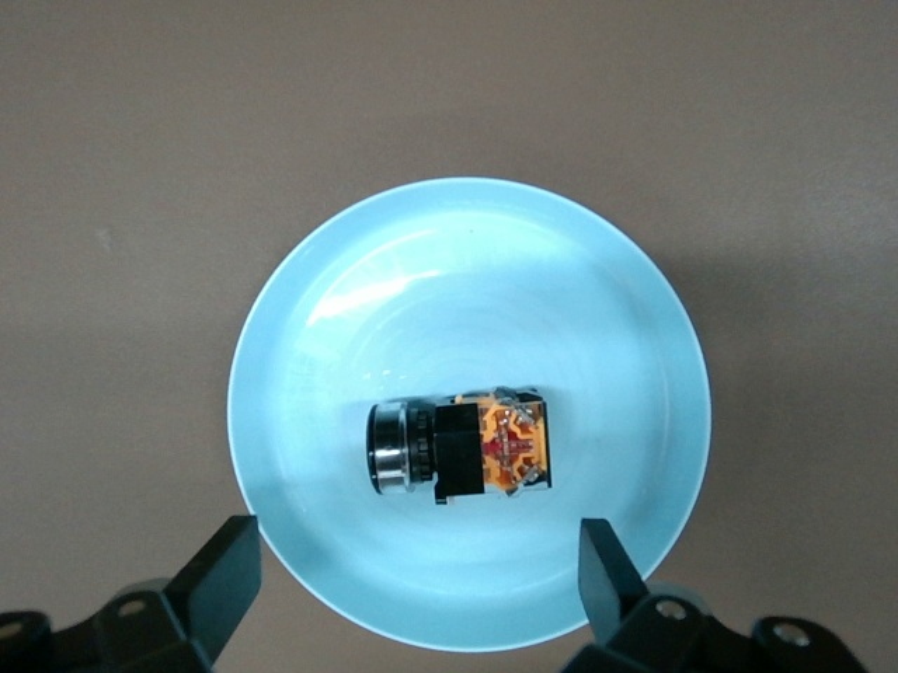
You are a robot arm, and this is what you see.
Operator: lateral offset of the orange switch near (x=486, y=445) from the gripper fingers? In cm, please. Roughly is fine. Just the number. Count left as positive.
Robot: -2
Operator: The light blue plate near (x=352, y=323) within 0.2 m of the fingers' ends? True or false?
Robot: true
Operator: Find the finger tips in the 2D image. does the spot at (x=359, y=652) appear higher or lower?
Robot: lower
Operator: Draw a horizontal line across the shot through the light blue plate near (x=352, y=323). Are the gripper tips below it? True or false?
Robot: true
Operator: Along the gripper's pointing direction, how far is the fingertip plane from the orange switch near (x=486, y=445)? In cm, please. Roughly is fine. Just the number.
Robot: 4
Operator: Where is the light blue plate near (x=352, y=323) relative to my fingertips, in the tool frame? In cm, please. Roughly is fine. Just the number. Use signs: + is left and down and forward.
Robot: [3, -6, 6]
